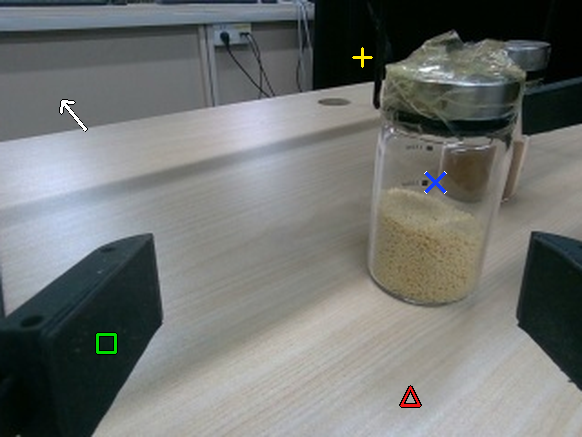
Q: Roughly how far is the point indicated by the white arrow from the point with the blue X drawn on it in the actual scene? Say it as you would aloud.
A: One thousand six hundred two millimetres.
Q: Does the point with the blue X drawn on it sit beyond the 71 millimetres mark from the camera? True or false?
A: True.
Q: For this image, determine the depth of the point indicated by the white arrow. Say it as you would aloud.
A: One thousand four hundred thirty-seven millimetres.
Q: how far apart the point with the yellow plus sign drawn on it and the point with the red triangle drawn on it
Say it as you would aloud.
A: One thousand five hundred fifty-nine millimetres.
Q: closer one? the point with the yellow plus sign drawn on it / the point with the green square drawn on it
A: The point with the green square drawn on it.
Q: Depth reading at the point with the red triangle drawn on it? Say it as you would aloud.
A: One hundred forty-nine millimetres.
